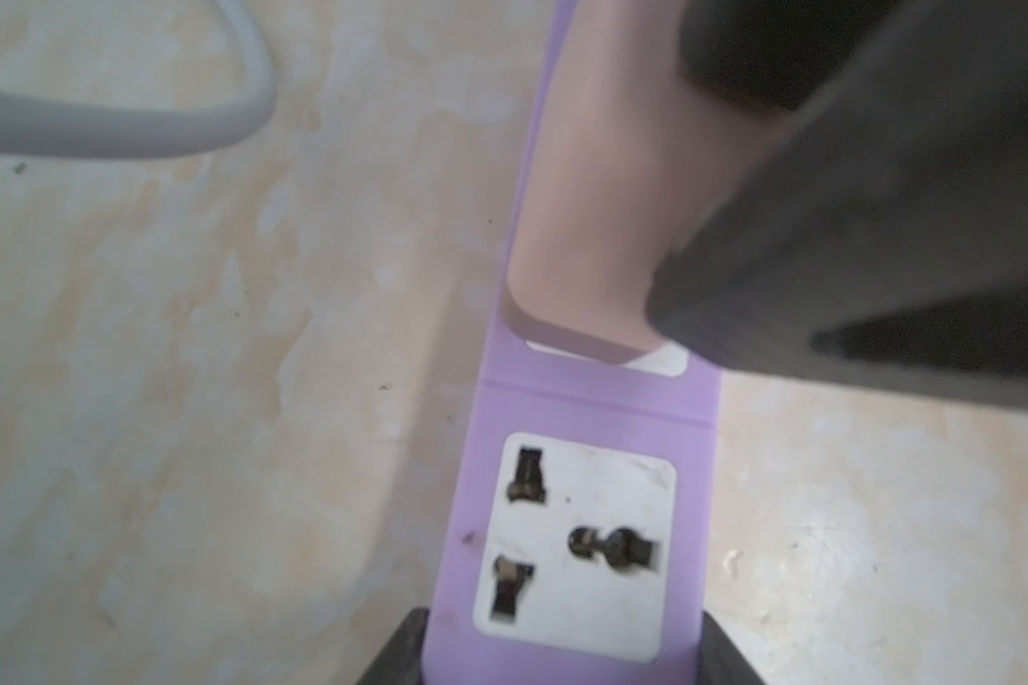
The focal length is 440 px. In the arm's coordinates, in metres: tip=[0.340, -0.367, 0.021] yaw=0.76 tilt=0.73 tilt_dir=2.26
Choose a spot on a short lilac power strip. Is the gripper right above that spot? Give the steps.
Short lilac power strip: pixel (562, 634)
Spot straight below the gripper: (537, 605)
Offset right in the picture ≈ 0.002 m
Offset up in the picture ≈ 0.002 m
Picture right, in the arm's axes = (cos(yaw), sin(yaw)) = (cos(0.76), sin(0.76)) = (0.725, 0.689)
Picture up, in the arm's axes = (-sin(yaw), cos(yaw)) = (-0.689, 0.725)
Move = offset right × picture right + offset up × picture up = 0.002 × (0.725, 0.689) + 0.002 × (-0.689, 0.725) = (0.000, 0.003) m
Target = tip + move = (0.340, -0.367) + (0.000, 0.003) = (0.340, -0.364) m
Distance to move = √(0.000² + 0.003²) = 0.003 m
Lined up (within 0.02 m)? 0.003 < 0.02, so yes
